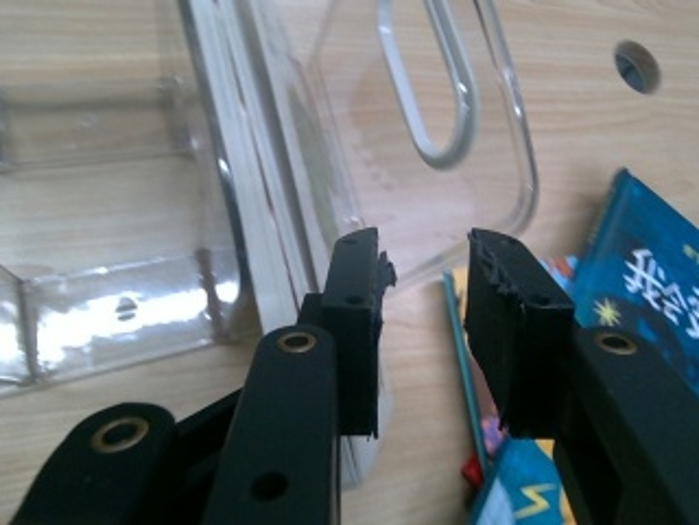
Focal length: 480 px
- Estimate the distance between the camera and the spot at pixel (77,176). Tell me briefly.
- Somewhere near 23.7 cm.
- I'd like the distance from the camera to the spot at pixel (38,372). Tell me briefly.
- Close to 21.2 cm.
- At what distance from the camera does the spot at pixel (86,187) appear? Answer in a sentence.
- It's about 23.7 cm away.
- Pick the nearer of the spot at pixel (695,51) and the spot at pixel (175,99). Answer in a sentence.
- The spot at pixel (175,99) is closer to the camera.
